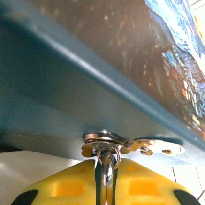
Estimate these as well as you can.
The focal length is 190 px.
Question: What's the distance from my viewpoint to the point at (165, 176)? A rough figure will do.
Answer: 202 mm.

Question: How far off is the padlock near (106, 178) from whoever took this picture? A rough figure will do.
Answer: 67 mm.

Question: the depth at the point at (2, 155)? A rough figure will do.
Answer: 82 mm.

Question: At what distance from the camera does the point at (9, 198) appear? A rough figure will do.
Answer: 79 mm.

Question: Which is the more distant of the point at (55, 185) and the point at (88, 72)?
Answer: The point at (55, 185).

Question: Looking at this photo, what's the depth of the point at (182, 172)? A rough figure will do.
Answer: 243 mm.

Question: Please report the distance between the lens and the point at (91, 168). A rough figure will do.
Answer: 79 mm.

